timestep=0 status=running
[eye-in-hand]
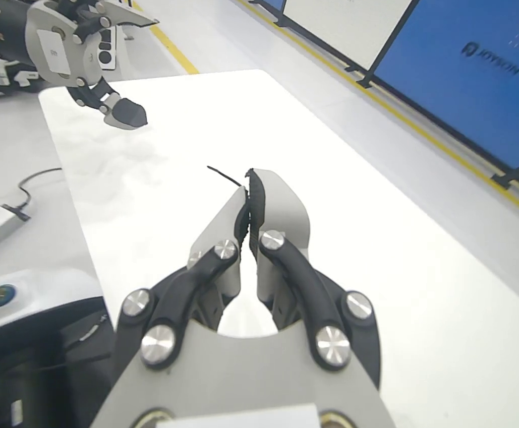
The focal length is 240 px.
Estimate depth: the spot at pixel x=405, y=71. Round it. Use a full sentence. Looking through the camera, the spot at pixel x=405, y=71 is about 185 cm away.
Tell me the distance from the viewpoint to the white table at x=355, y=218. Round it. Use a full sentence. From the viewpoint of this photo, the white table at x=355, y=218 is 45 cm away.
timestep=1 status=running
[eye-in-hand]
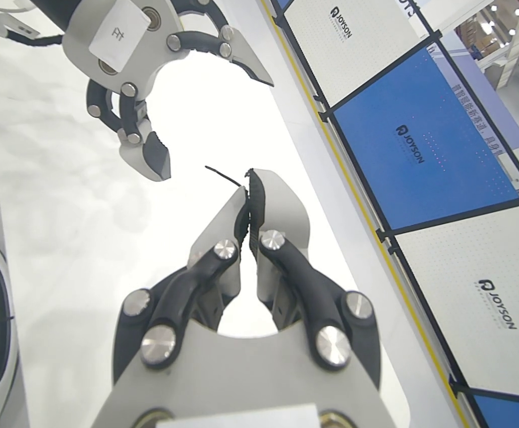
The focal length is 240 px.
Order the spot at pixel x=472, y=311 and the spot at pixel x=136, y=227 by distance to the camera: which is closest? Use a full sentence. Of the two, the spot at pixel x=472, y=311 and the spot at pixel x=136, y=227, the one nearest the camera is the spot at pixel x=136, y=227.
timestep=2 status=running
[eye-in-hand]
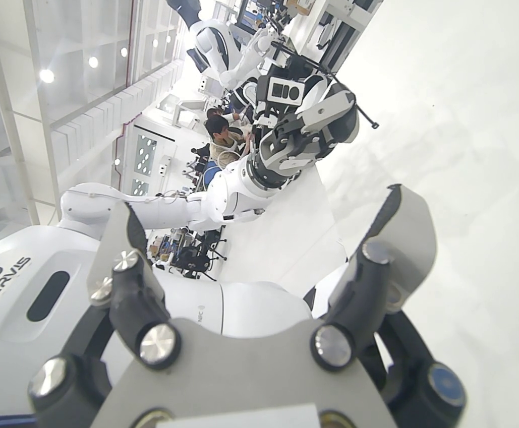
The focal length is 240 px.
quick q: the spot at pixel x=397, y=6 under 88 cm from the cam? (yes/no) yes
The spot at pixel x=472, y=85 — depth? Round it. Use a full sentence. The estimated depth of the spot at pixel x=472, y=85 from the camera is 22 cm.
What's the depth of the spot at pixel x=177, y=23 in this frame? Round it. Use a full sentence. As far as I can tell, the spot at pixel x=177, y=23 is 475 cm from the camera.
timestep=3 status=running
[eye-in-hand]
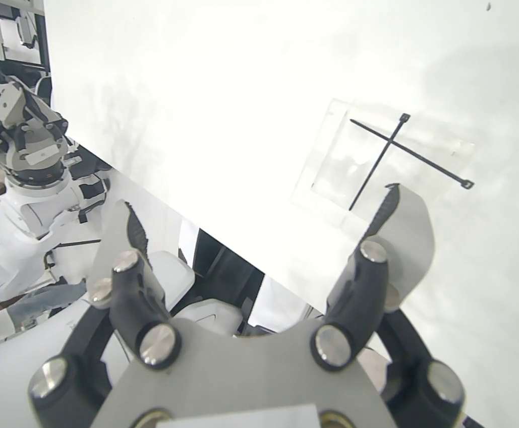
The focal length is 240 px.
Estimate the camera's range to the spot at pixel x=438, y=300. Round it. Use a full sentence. The spot at pixel x=438, y=300 lies at roughly 20 cm from the camera.
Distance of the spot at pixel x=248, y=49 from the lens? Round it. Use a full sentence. Relative to the camera, the spot at pixel x=248, y=49 sits at a depth of 22 cm.
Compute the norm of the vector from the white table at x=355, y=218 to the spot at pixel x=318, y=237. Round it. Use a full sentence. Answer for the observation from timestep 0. The real-world distance between the white table at x=355, y=218 and the spot at pixel x=318, y=237 is approximately 10 cm.
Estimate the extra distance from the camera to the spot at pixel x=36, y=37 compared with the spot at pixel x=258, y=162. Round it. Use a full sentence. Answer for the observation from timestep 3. The offset in depth of the spot at pixel x=36, y=37 relative to the spot at pixel x=258, y=162 is 163 cm.
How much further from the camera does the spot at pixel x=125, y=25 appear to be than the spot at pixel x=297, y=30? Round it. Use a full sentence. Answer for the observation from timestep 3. Relative to the spot at pixel x=297, y=30, the spot at pixel x=125, y=25 is further back by 12 cm.
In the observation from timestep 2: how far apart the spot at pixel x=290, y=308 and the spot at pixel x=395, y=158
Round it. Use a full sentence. From the spot at pixel x=290, y=308 to the spot at pixel x=395, y=158 it is 34 cm.
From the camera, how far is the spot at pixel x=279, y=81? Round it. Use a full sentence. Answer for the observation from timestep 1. The spot at pixel x=279, y=81 lies at roughly 203 cm from the camera.
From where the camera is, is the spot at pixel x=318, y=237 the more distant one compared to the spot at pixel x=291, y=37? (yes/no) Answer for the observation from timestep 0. no
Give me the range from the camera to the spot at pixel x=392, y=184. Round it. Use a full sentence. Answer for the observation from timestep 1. The depth of the spot at pixel x=392, y=184 is 212 cm.
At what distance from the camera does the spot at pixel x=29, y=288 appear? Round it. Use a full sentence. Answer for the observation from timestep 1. Relative to the camera, the spot at pixel x=29, y=288 sits at a depth of 21 cm.
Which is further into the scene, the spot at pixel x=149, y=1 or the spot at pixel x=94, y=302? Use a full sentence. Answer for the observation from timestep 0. Of the spot at pixel x=149, y=1 and the spot at pixel x=94, y=302, the more remote from the camera is the spot at pixel x=149, y=1.
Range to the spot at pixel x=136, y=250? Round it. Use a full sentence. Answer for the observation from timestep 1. Along the camera's viewing axis, the spot at pixel x=136, y=250 is 28 cm out.
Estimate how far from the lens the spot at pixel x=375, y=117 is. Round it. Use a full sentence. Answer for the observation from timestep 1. The estimated depth of the spot at pixel x=375, y=117 from the camera is 207 cm.
